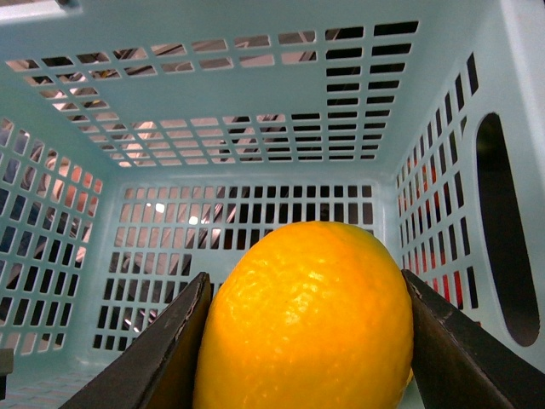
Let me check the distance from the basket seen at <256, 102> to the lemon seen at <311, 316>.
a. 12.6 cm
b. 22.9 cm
b

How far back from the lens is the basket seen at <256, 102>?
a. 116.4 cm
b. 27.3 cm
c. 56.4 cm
b

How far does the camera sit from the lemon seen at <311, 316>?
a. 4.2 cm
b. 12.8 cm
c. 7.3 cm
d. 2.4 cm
c

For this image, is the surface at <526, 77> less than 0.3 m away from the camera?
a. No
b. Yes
b

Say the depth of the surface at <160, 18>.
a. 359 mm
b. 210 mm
b

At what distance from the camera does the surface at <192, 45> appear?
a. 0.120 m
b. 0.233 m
b

